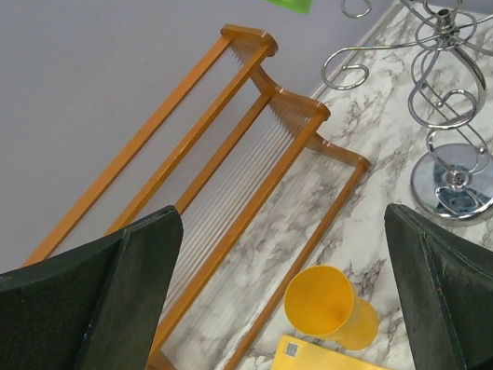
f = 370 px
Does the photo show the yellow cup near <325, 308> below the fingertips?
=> Yes.
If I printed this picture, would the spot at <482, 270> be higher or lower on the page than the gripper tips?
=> In the picture, the spot at <482, 270> appears lower than the gripper tips.
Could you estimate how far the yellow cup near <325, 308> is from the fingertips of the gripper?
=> Measured from the fingertips, the yellow cup near <325, 308> is 393 millimeters away.
